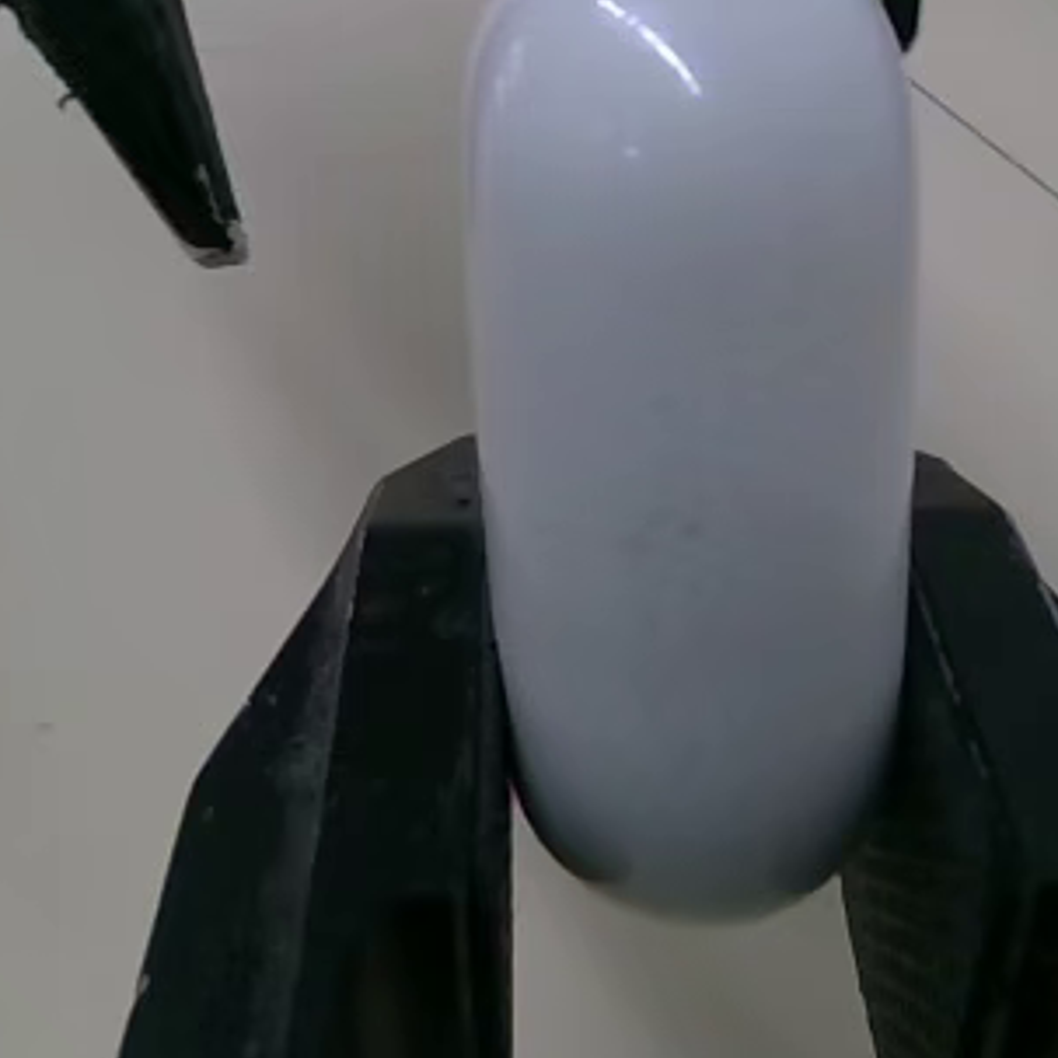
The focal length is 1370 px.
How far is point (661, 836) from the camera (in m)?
0.066
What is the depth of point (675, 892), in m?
0.068
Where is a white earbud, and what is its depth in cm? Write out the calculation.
Position in the image: (693, 155)
Endpoints: (476, 403), (909, 403)
Size in the image = 909 − 476 = 433 px
Physical size ≈ 2.1 cm
Distance from the camera = focal length × physical size ÷ size in the image = 1370 × 2.1 ÷ 433 = 6.6 cm
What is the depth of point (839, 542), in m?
0.065
